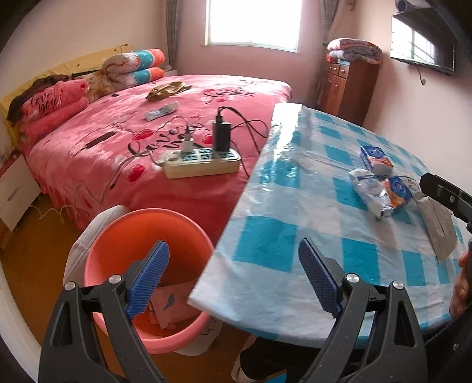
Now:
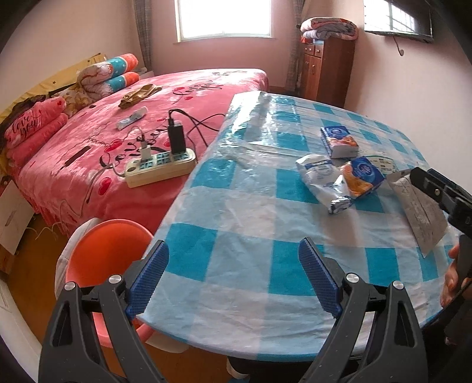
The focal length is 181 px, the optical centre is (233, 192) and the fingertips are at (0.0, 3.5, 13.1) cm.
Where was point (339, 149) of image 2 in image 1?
[379, 167]
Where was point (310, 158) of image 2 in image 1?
[360, 171]
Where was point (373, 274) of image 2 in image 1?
[407, 271]
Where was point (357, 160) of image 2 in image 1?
[392, 178]
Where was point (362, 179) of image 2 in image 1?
[397, 195]
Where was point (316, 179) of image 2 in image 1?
[367, 190]
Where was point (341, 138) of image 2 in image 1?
[379, 158]
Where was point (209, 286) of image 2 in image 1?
[296, 277]
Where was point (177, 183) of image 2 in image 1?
[222, 180]
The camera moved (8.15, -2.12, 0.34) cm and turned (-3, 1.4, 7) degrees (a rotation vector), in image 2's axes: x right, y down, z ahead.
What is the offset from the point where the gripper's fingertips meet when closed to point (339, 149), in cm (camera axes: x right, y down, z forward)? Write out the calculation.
In image 1: (379, 167)
Lens distortion: too large to triangulate
Estimated depth ≈ 25.2 cm
Right of the camera ≈ 17.4 cm
Down from the camera ≈ -7.1 cm
From the fingertips = (right, down, depth) - fingertips = (17.4, -7.1, 25.2) - (0.0, 3.5, 13.1) = (17.4, -10.6, 12.1) cm
Between the fingers? no
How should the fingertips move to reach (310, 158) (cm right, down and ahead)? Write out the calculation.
In image 1: (360, 171)
Lens distortion: too large to triangulate
Estimated depth ≈ 23.2 cm
Right of the camera ≈ 10.7 cm
Down from the camera ≈ -4.8 cm
From the fingertips = (right, down, depth) - fingertips = (10.7, -4.8, 23.2) - (0.0, 3.5, 13.1) = (10.7, -8.3, 10.1) cm
Between the fingers? no
